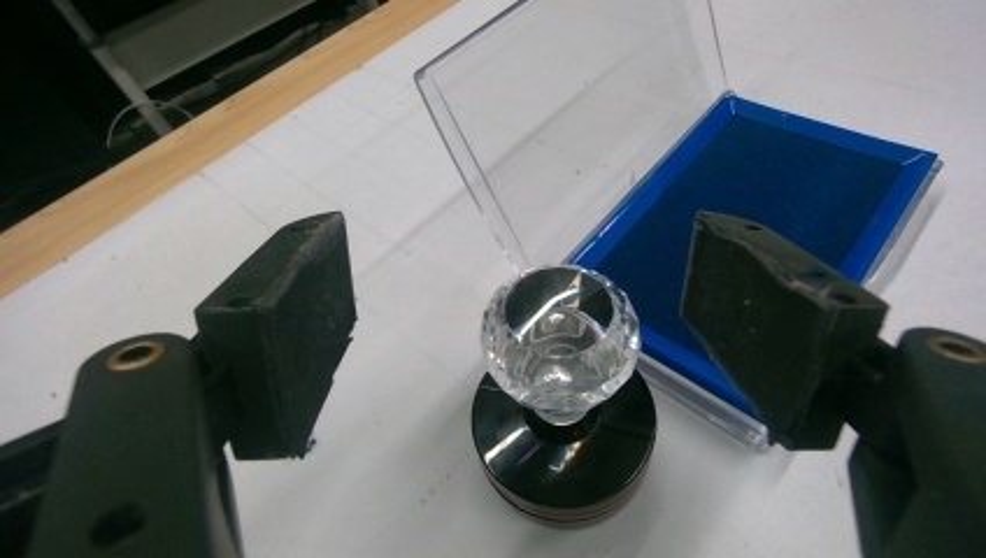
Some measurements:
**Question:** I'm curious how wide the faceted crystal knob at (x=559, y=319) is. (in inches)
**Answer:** about 1.3 in

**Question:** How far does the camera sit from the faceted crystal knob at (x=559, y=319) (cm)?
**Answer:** about 10.7 cm

